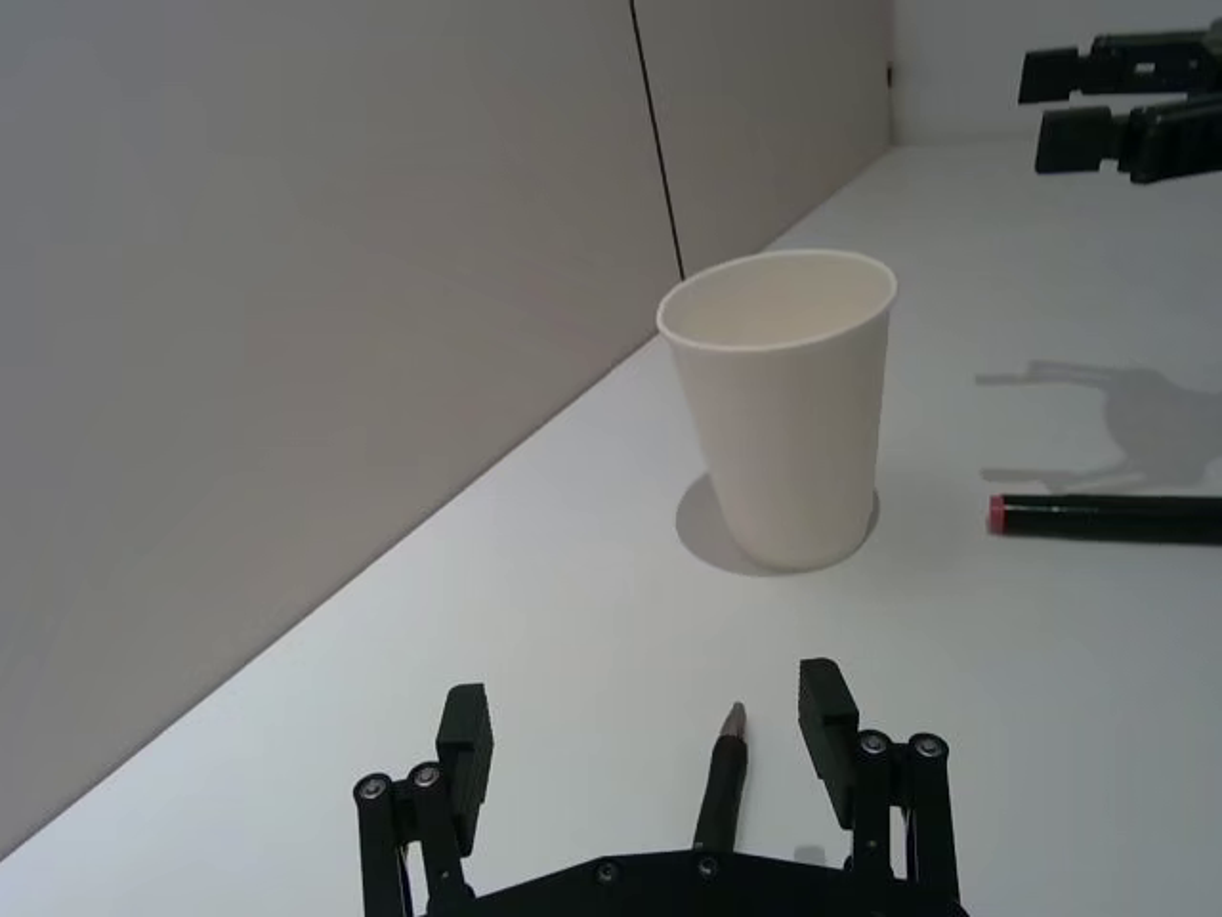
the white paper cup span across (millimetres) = 71
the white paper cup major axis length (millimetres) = 129
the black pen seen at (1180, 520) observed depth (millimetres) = 286
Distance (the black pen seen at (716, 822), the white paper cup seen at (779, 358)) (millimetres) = 147
